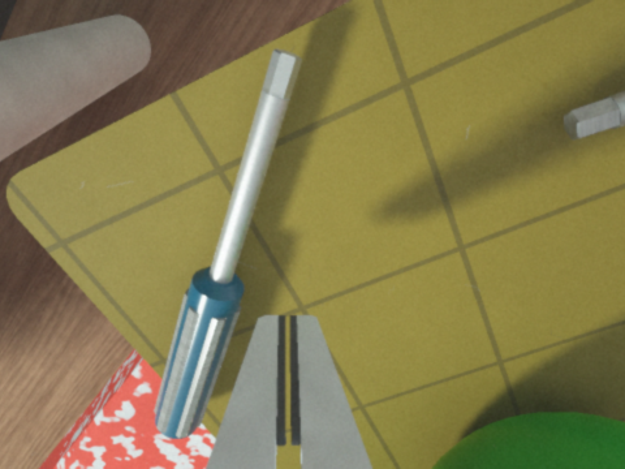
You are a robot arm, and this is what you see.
| distance camera to the screwdriver at (219, 282) (millimeters) | 136 |
| the spot at pixel (563, 28) z-depth (millimeters) | 116 |
| distance camera to the spot at pixel (233, 280) (millimeters) | 139 |
| the spot at pixel (529, 107) → the screwdriver at (219, 282) length (millimeters) | 101 |
| lens-to-spot at pixel (612, 72) distance (millimeters) | 122 |
| estimated 3D distance, the spot at pixel (330, 18) to the spot at pixel (248, 181) (millimeters) | 46 |
